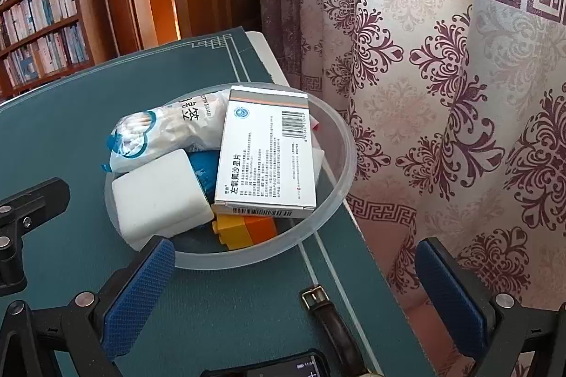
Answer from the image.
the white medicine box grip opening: 6.4 centimetres
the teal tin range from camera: can't see any teal tin
